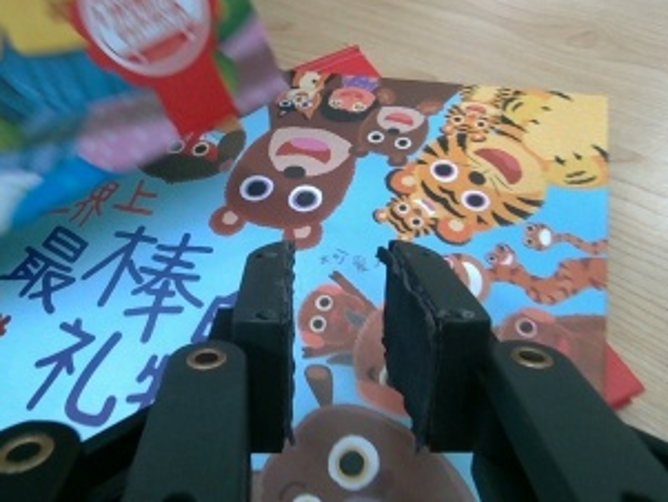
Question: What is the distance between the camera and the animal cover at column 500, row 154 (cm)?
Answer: The camera is 16.2 centimeters from the animal cover at column 500, row 154.

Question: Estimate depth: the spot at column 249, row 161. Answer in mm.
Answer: It's roughly 173 millimeters from the lens.

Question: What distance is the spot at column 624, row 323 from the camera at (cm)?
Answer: The depth is 14.9 centimeters.

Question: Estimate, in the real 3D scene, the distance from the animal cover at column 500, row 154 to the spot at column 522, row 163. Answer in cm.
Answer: It's about 0.8 centimeters.

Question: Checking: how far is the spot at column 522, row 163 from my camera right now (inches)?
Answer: I'd estimate 6.3 inches.

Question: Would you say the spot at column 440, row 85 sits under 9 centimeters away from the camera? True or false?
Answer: False.

